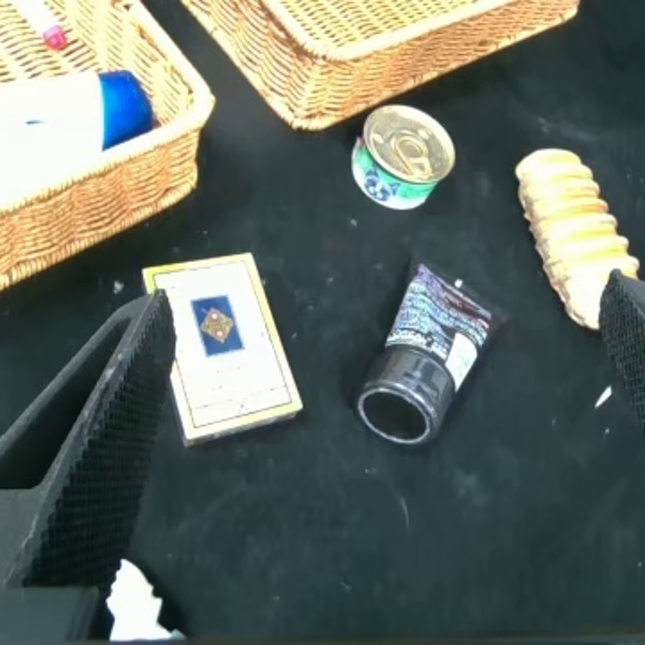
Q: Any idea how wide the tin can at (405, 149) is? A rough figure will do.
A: 2 in.
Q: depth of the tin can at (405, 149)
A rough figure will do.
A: 15 in.
